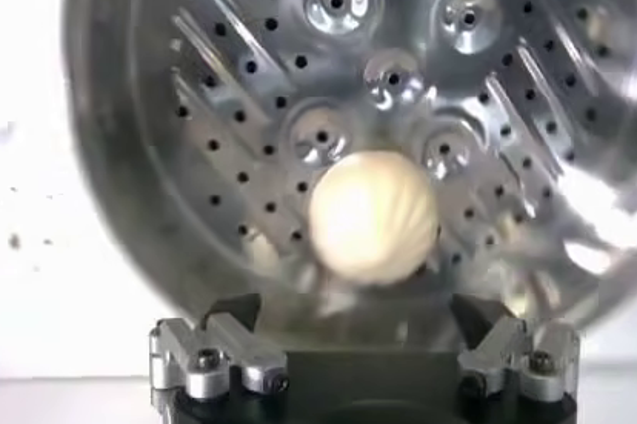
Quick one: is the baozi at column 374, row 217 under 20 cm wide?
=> Yes.
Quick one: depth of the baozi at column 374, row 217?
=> 25.8 cm.
